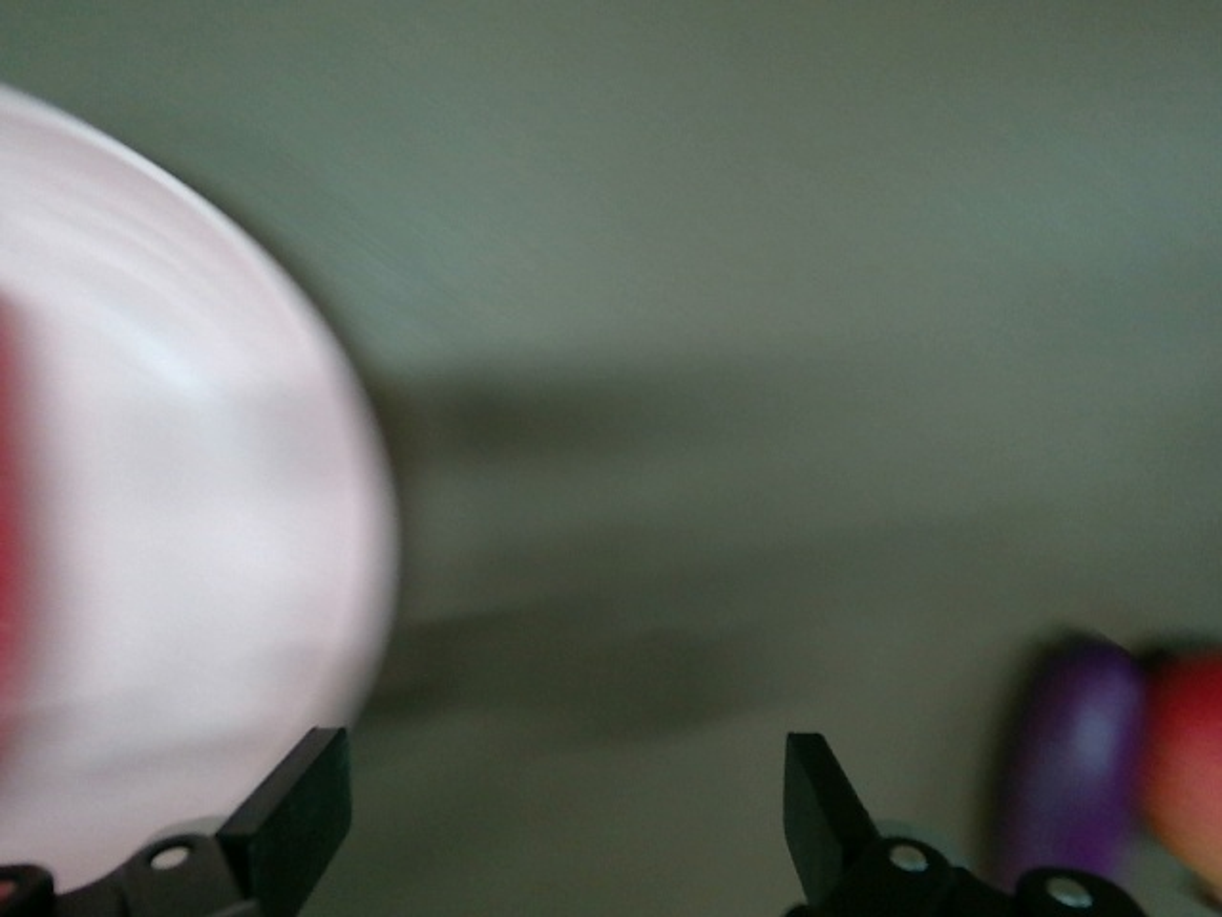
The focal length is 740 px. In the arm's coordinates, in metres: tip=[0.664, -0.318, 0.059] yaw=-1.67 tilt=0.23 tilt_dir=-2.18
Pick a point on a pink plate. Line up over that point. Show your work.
Pink plate: pixel (174, 537)
Going straight down, the gripper lands at: (540, 630)
Offset right in the picture ≈ -0.096 m
Offset up in the picture ≈ 0.038 m
Picture right, in the arm's axes = (cos(yaw), sin(yaw)) = (cos(-1.67), sin(-1.67)) = (-0.099, -0.995)
Picture up, in the arm's axes = (-sin(yaw), cos(yaw)) = (0.995, -0.099)
Move = offset right × picture right + offset up × picture up = -0.096 × (-0.099, -0.995) + 0.038 × (0.995, -0.099) = (0.047, 0.092) m
New position = tip + move = (0.664, -0.318) + (0.047, 0.092) = (0.711, -0.226) m
Length of the move = √(0.047² + 0.092²) = 0.103 m
Lined up before the move (within 0.02 m)? 0.103 ≥ 0.02, so no
